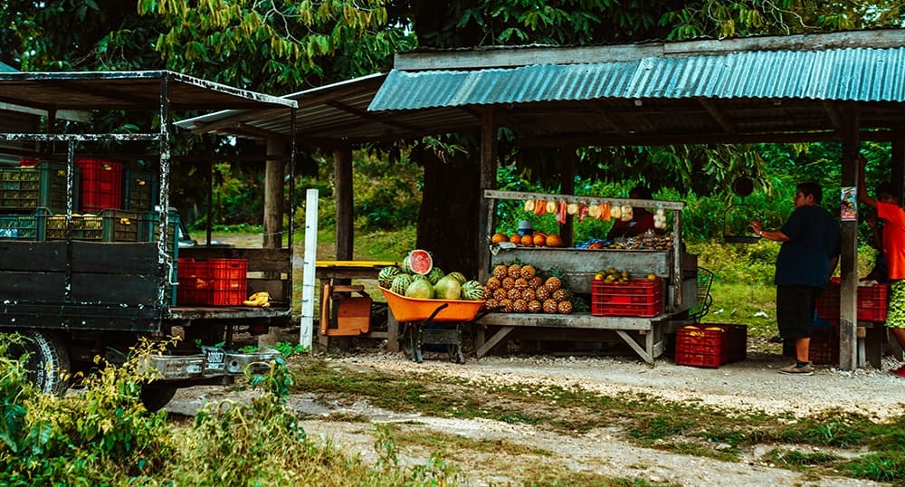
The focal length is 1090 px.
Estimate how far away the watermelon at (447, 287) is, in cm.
1223.4
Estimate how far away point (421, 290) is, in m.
12.141
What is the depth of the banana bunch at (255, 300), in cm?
914.8
